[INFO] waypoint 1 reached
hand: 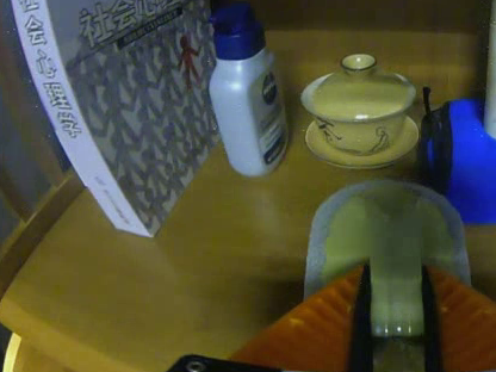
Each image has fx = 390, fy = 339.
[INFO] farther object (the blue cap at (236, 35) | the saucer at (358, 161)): The saucer
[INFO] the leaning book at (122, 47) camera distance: 22 cm
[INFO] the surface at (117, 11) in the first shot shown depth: 21 cm
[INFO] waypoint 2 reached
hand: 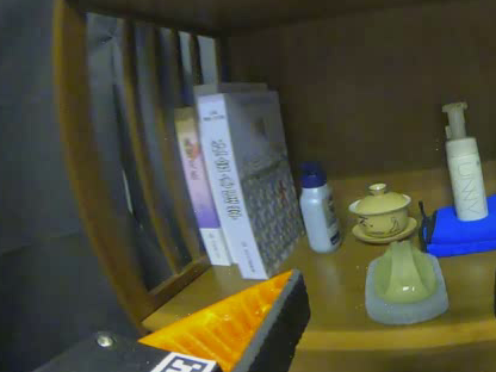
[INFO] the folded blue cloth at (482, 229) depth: 41 cm
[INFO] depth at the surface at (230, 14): 48 cm
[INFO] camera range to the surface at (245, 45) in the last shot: 61 cm
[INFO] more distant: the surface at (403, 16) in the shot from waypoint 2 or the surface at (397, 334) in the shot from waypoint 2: The surface at (403, 16) in the shot from waypoint 2
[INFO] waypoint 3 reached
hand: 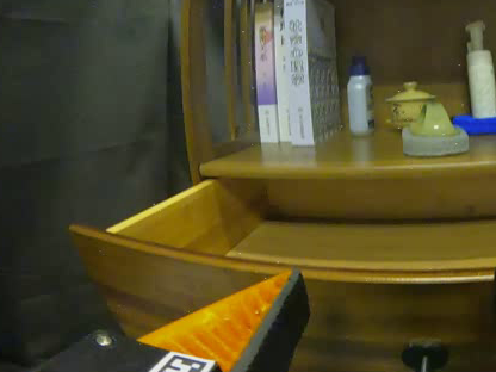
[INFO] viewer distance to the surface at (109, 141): 101 cm
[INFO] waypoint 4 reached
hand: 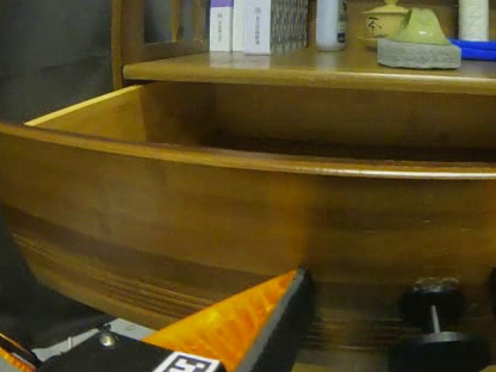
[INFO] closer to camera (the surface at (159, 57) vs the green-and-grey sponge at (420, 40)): The green-and-grey sponge at (420, 40)
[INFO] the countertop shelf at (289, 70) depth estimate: 30 cm
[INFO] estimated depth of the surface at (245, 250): 16 cm
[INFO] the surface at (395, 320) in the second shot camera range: 32 cm
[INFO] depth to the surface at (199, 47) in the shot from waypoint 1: 30 cm
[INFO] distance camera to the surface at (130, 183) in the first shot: 25 cm
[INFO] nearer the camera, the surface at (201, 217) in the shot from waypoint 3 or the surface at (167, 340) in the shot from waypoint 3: The surface at (167, 340) in the shot from waypoint 3
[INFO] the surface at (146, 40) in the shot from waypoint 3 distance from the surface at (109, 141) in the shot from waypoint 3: 34 cm
